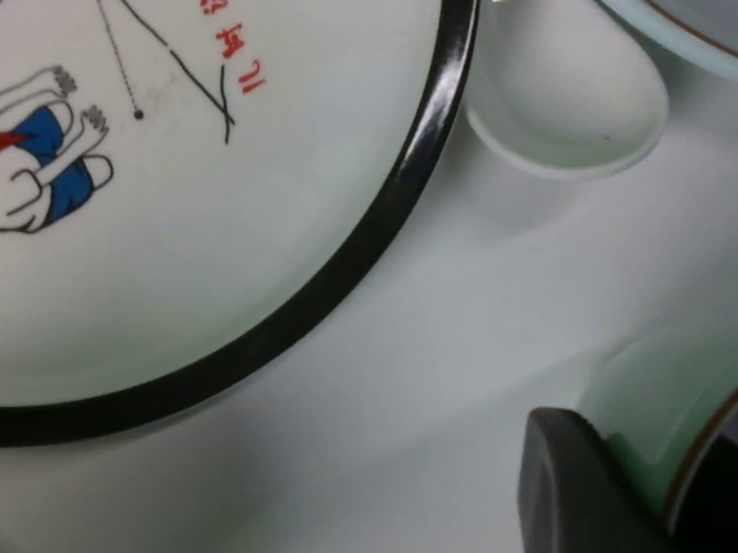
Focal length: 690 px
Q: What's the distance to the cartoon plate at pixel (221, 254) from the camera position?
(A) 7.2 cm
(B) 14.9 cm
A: B
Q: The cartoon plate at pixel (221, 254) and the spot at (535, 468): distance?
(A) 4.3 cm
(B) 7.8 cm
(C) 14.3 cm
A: B
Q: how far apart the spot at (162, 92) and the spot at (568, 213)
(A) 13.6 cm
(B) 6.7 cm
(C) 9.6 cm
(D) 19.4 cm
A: C
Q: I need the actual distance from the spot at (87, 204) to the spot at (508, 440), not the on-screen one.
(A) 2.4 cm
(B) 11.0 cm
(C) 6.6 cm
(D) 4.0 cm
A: B
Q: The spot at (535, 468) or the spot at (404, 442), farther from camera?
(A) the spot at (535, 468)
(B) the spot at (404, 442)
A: B
